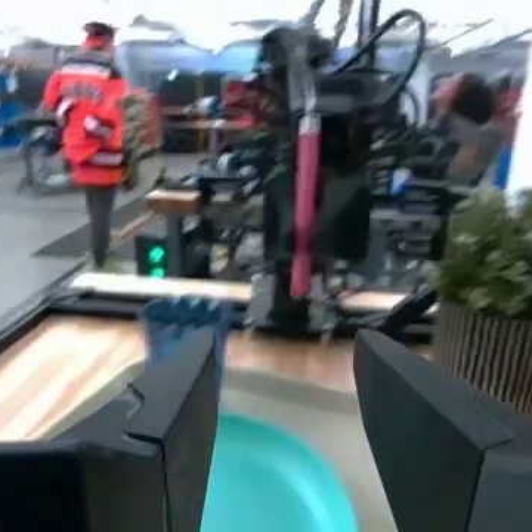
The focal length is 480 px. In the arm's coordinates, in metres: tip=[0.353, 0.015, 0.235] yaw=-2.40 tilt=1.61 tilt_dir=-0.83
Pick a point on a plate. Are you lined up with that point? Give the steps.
Plate: at (275, 486)
Where the gripper would land if lowered vertically: below the image
Gap right in the image: about 0.011 m
Gap up in the image: about 0.218 m
Image right, in the arm's axes = (cos(yaw), sin(yaw)) = (cos(-2.40), sin(-2.40)) = (-0.737, -0.675)
Image up, in the arm's axes = (-sin(yaw), cos(yaw)) = (0.675, -0.737)
Move = gap right * image right + gap up * image up = 0.011 * (-0.737, -0.675) + 0.218 * (0.675, -0.737) = (0.139, -0.168) m
New position = tip + move = (0.353, 0.015) + (0.139, -0.168) = (0.492, -0.153) m
Length of the move = sqrt(0.139^2 + (-0.168)^2) = 0.218 m
Lined up (within 0.02 m)? 0.218 >= 0.02, so no
